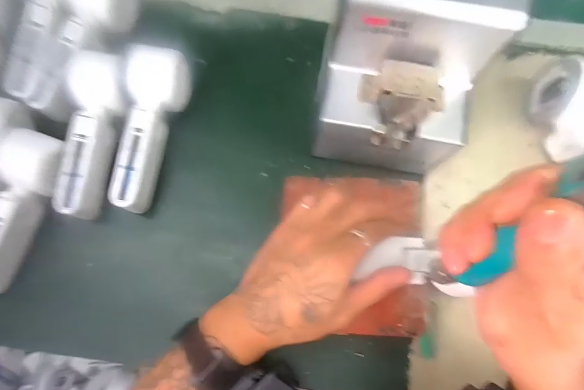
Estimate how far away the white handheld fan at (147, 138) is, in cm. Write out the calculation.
Edges: (160, 46), (140, 213)
True size ~ 16.9 cm
Size in the image = sqrt((160 - 140)**2 + (213 - 46)**2) = 168 px
Focal length ~ 330 px
Depth = focal length * true size / size in the image = 330 * 16.9 / 168 = 33.2 cm
